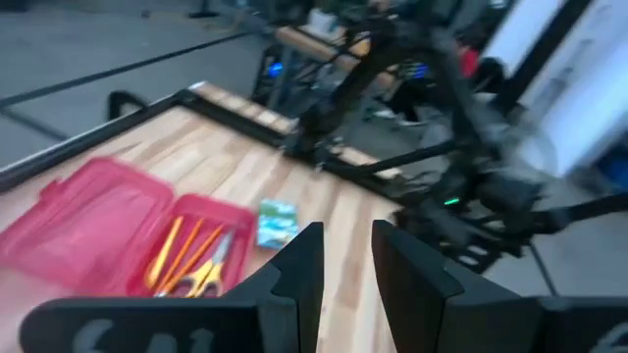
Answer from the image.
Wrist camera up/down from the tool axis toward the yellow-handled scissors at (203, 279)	Down.
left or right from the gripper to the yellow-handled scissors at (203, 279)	Left.
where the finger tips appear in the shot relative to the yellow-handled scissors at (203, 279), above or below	Above.
